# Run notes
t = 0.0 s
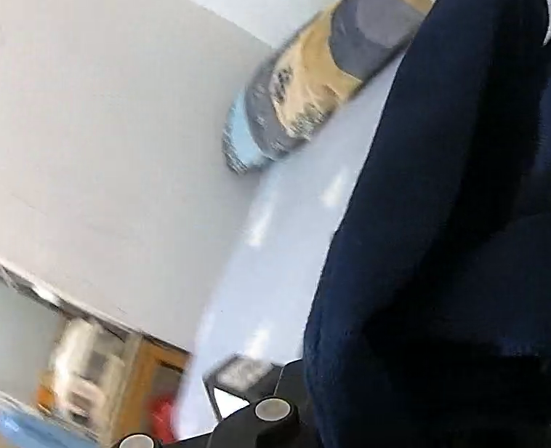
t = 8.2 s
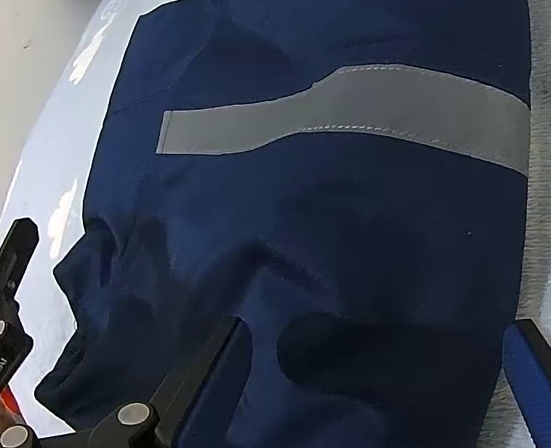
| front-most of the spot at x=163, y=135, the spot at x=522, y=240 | spot at x=522, y=240 |
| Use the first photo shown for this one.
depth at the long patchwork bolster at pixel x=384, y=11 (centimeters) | 61 |
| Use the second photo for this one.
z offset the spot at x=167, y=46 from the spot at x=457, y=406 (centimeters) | 15 |
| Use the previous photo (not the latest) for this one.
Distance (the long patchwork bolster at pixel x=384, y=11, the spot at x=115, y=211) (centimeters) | 90 |
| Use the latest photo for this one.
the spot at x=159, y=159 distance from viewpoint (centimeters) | 24 |
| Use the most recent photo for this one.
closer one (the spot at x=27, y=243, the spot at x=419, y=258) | spot at x=419, y=258 |
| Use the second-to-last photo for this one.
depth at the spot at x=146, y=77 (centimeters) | 131 |
